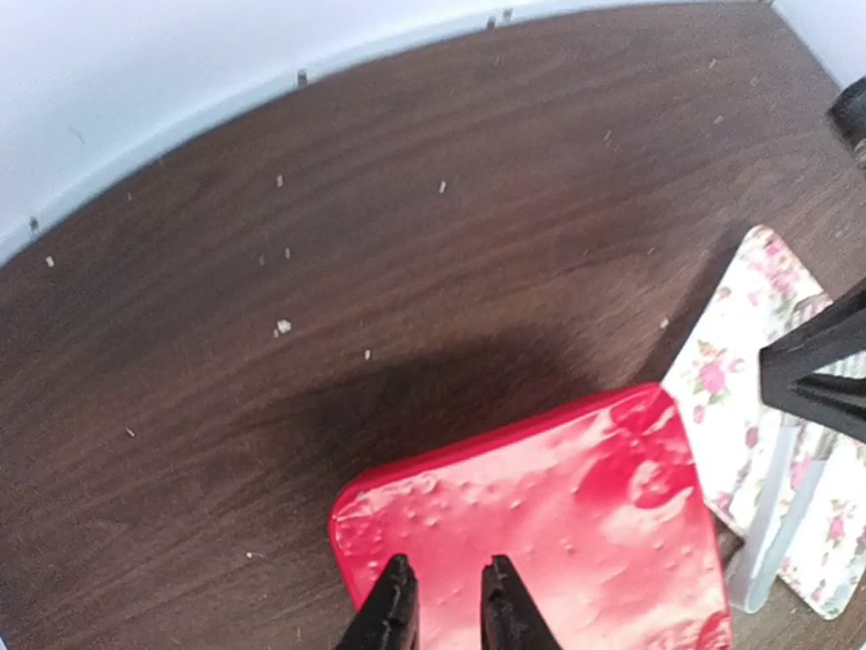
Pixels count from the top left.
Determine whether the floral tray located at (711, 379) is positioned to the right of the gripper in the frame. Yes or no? Yes.
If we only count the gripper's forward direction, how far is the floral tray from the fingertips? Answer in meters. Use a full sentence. The approach depth from the fingertips to the floral tray is about 0.184 meters.
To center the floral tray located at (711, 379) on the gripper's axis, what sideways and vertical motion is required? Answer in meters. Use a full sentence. To line the gripper up with the floral tray located at (711, 379) in its own frame, it should move 0.184 meters to the right and 0.056 meters down.
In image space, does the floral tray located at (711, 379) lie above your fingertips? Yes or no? Yes.
